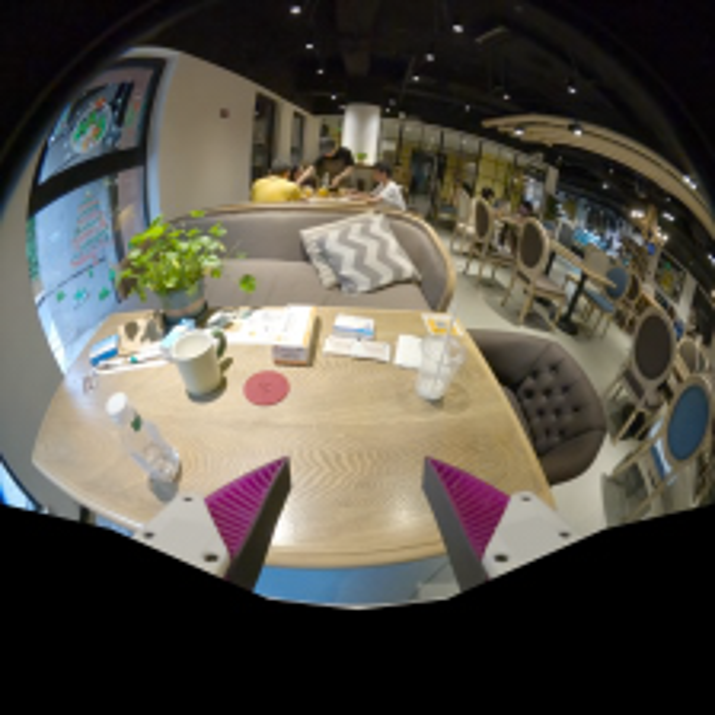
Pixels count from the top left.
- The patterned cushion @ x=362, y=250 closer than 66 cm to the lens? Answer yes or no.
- No
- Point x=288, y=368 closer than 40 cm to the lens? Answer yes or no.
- No
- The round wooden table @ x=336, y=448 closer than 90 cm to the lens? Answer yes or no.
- Yes
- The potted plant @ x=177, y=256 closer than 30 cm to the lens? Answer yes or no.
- No
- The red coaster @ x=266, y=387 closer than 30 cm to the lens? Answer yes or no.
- No
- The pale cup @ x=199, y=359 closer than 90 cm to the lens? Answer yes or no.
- Yes
